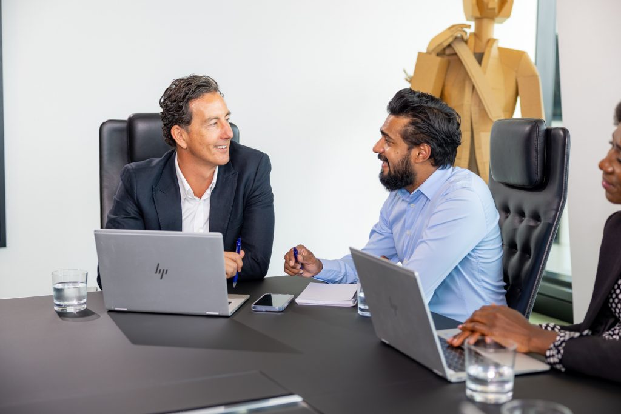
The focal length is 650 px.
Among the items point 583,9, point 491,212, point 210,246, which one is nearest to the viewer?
point 210,246

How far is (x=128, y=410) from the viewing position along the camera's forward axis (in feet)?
3.65

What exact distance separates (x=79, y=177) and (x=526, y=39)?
10.2 feet

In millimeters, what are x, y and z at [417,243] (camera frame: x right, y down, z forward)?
(340, 118, 2053)

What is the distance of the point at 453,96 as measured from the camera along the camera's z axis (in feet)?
11.6

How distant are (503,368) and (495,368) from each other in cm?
1

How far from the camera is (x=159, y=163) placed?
2434mm

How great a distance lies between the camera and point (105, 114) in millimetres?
3555

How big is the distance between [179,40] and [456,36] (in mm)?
1548

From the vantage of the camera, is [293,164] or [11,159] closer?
[11,159]

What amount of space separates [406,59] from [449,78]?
0.80m

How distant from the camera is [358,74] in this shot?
4164 millimetres

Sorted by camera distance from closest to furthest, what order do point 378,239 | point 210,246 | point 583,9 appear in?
point 210,246, point 378,239, point 583,9

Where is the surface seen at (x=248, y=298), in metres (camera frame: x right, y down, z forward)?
(-0.18, 0.27, 1.90)

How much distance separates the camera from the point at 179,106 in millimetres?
2492

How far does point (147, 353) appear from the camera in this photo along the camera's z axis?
1417 millimetres

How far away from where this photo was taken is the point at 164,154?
2635 mm

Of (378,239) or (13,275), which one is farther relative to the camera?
(13,275)

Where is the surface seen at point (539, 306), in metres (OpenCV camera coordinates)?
(1.52, 0.66, 4.29)

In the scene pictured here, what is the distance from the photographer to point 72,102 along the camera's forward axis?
3.48 meters

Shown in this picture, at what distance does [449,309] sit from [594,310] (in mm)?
611

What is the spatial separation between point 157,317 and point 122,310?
0.13 metres

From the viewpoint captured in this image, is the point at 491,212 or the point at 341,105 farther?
the point at 341,105
